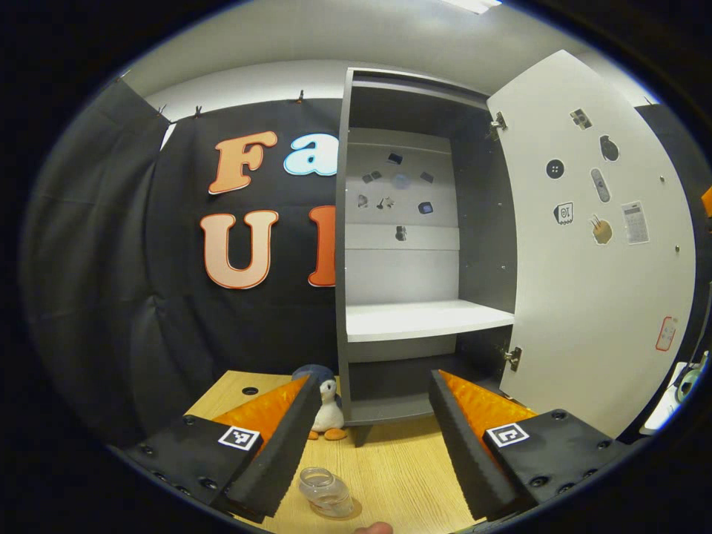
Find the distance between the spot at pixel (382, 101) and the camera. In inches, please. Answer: 18.3in
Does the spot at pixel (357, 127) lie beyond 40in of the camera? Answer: No
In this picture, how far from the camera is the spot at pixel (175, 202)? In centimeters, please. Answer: 75.1cm
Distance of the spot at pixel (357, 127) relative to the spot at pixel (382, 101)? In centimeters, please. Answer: 20.2cm
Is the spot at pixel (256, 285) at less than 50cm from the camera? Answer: No
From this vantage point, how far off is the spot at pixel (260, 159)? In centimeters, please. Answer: 81.4cm
